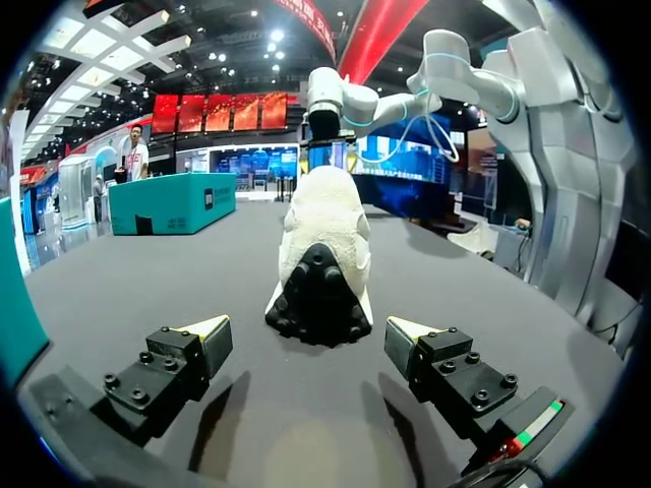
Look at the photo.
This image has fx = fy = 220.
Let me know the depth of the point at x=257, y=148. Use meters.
About 5.302 meters
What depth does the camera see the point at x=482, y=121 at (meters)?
About 3.316 meters
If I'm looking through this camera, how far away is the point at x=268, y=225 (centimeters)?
About 55.0 centimeters
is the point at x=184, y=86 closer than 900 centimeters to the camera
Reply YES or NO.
YES
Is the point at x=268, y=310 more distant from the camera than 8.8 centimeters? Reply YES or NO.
YES
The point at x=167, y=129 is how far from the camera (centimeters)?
About 425.1 centimeters
